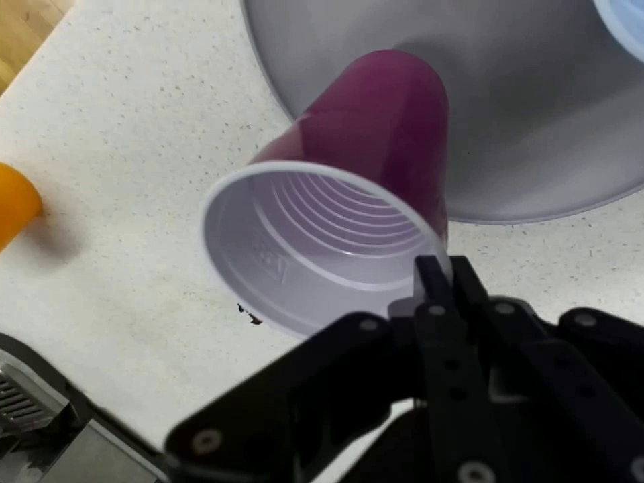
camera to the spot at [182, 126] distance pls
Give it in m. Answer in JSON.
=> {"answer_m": 0.348}
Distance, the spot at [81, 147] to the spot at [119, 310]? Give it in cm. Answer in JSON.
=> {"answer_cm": 19.5}
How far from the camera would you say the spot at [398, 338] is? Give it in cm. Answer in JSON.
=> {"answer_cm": 12.0}
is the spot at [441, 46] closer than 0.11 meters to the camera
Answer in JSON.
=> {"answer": false}
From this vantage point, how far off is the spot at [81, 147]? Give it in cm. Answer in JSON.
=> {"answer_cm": 38.8}
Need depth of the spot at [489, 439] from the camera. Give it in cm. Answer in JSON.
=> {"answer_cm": 7.4}
